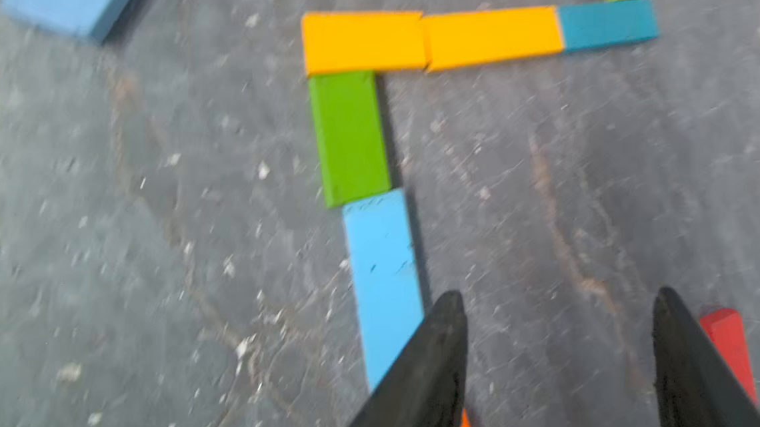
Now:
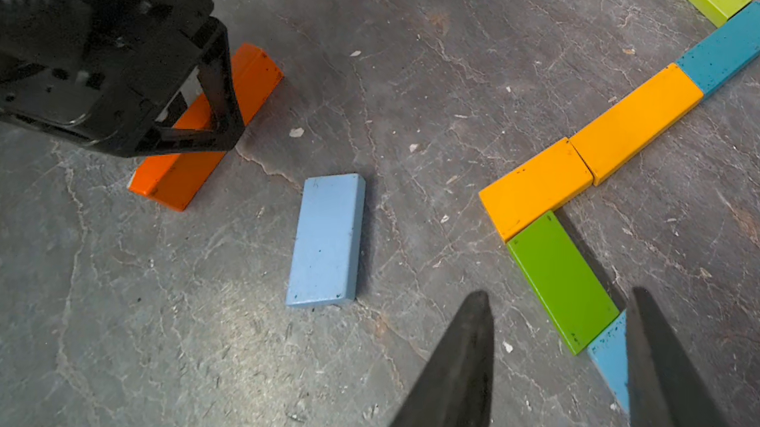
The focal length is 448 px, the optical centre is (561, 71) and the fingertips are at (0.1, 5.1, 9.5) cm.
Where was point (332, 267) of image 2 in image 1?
out of view
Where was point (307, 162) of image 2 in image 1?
out of view
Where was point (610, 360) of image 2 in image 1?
[361, 224]
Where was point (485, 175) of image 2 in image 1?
[319, 2]
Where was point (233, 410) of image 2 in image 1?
out of view
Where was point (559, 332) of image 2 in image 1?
[323, 180]
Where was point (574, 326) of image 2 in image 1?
[340, 181]
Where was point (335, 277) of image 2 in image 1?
[82, 10]
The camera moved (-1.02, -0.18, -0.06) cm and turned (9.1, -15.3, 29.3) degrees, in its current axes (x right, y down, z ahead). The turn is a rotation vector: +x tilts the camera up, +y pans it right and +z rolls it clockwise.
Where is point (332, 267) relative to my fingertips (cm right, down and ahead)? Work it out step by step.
Match in image 1: out of view, so can't triangulate
Estimated depth ≈ 22.8 cm
Right of the camera ≈ -11.7 cm
Down from the camera ≈ 9.3 cm
From the fingertips = (right, down, depth) - fingertips = (-11.7, 9.3, 22.8) - (0.1, 5.1, 9.5) = (-11.8, 4.2, 13.3) cm
Between the fingers? no
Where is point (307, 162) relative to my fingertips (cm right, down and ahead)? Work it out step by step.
Match in image 1: out of view, so can't triangulate
Estimated depth ≈ 26.8 cm
Right of the camera ≈ -15.2 cm
Down from the camera ≈ 5.1 cm
From the fingertips = (right, down, depth) - fingertips = (-15.2, 5.1, 26.8) - (0.1, 5.1, 9.5) = (-15.3, 0.0, 17.3) cm
Between the fingers? no
